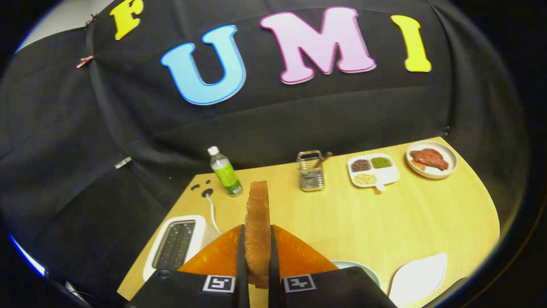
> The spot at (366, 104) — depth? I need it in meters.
0.602
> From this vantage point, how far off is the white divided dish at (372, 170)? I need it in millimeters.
517
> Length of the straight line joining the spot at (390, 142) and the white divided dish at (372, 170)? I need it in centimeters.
26.4
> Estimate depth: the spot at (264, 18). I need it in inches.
18.2
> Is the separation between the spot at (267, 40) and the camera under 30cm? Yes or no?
no
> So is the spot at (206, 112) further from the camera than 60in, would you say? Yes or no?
no
